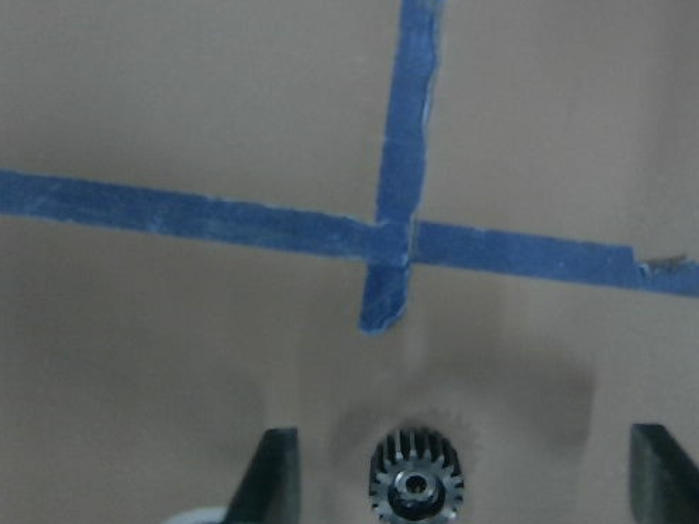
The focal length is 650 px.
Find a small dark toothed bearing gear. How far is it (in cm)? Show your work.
Pixel: (415, 469)
Edges: (369, 481), (462, 481)
Size in pixels = 462 − 369 = 93 px
Physical size ≈ 2.1 cm
Depth = focal length × physical size ÷ size in pixels = 650 × 2.1 ÷ 93 = 14.7 cm
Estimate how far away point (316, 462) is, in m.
0.157
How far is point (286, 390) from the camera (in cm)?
15.4
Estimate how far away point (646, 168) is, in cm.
14.6
